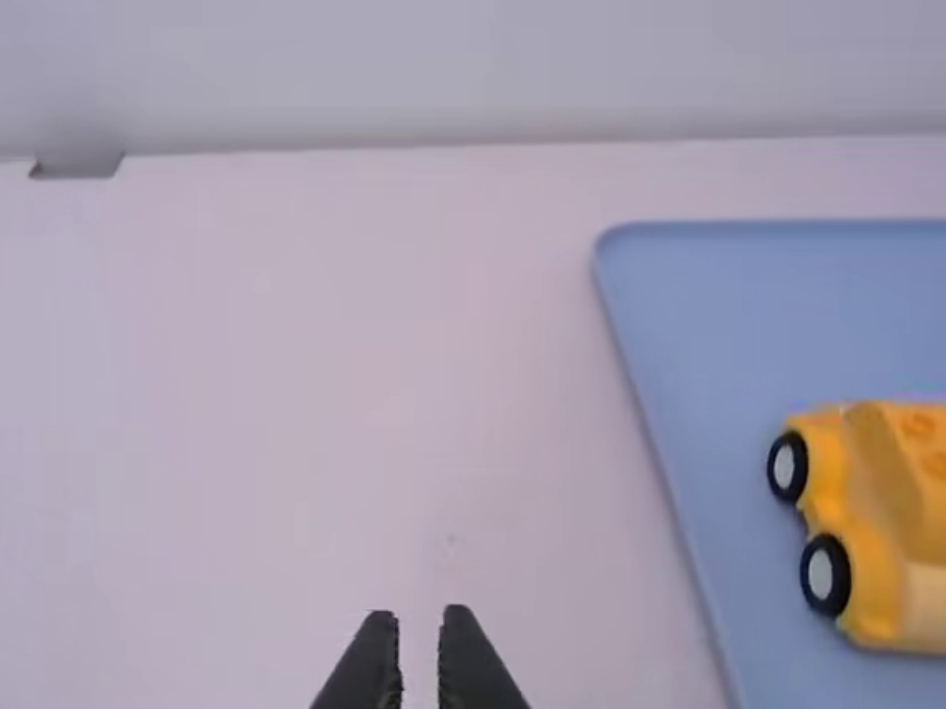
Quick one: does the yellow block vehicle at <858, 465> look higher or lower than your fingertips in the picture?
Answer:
Higher.
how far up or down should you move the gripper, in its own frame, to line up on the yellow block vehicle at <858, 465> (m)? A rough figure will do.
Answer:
0.05 meters down.
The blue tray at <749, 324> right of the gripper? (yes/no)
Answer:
Yes.
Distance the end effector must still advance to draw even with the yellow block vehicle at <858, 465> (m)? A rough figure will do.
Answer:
0.13 meters.
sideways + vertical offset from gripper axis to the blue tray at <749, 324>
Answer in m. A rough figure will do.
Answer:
0.18 meters right, then 0.04 meters down.
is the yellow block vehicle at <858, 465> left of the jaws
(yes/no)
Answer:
No.
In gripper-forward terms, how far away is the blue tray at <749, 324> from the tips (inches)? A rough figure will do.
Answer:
10 inches.
